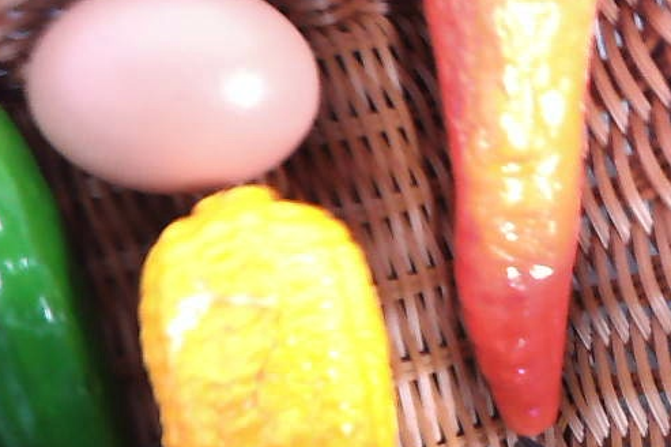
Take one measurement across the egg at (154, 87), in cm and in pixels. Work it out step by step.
Actual size ≈ 6.2 cm
Edge pixels: (25, 87), (319, 87)
Size in pixels = 319 − 25 = 294 px
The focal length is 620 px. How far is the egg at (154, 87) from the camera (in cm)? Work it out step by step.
Distance = focal length × actual size / size in pixels = 620 × 6.2 / 294 = 13.1 cm
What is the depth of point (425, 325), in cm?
16.0
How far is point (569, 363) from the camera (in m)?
0.16
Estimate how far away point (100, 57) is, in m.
0.12
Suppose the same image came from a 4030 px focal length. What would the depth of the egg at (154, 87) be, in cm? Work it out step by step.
Distance = focal length × actual size / size in pixels = 4030 × 6.2 / 294 = 85.0 cm
